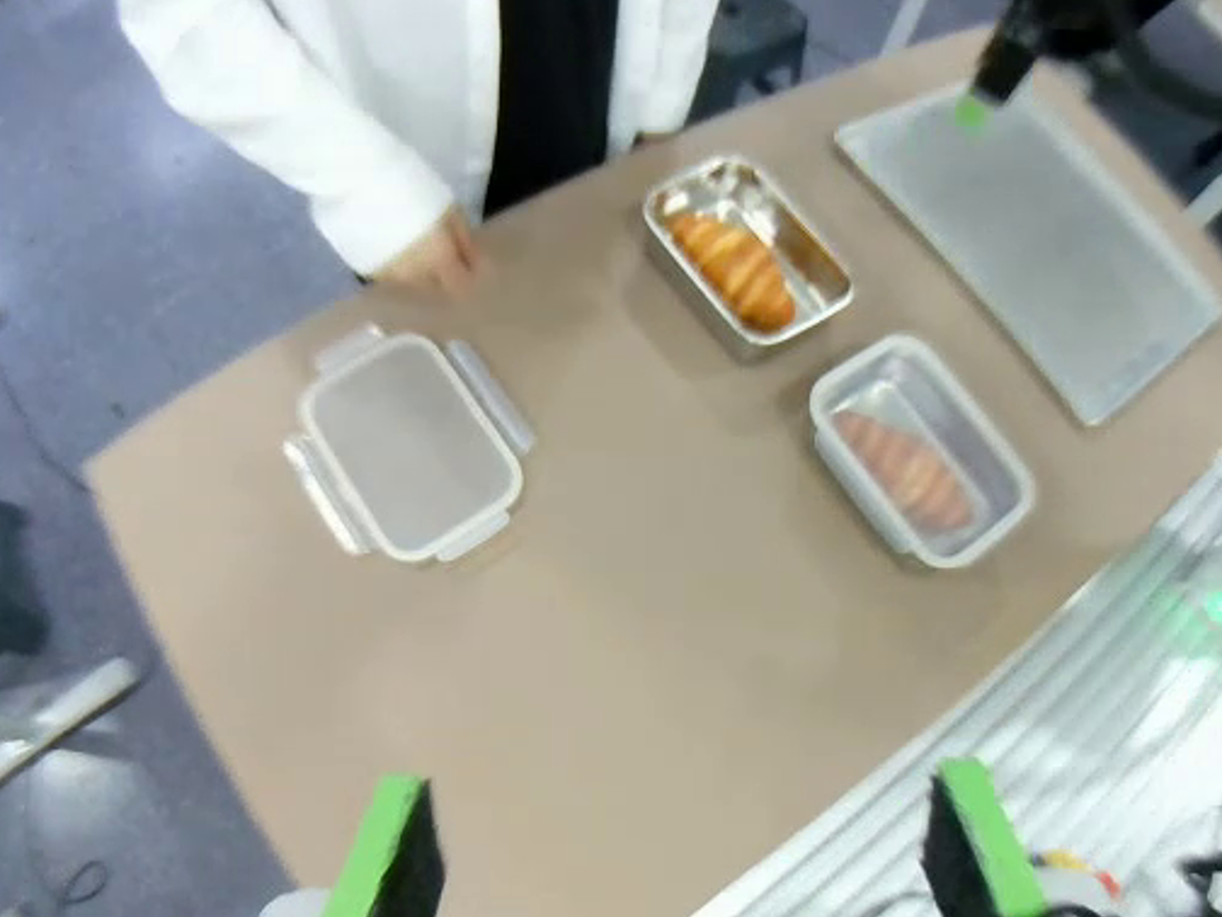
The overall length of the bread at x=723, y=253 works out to 0.134 m.
